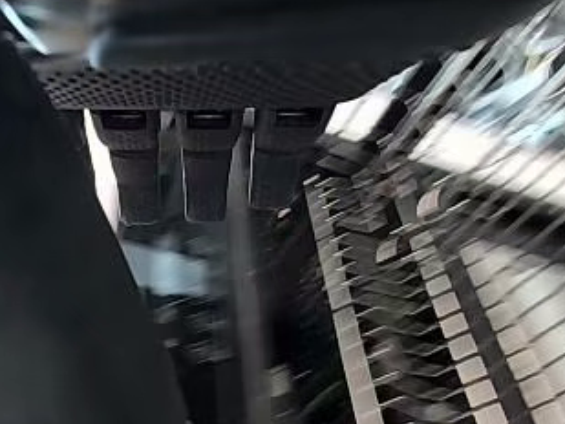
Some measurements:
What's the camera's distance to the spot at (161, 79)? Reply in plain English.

8.3 centimetres from the camera.

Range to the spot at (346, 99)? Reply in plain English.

8.9 centimetres.

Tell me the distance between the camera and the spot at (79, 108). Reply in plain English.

Maybe 9.4 centimetres.

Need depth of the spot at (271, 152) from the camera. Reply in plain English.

14.6 centimetres or so.

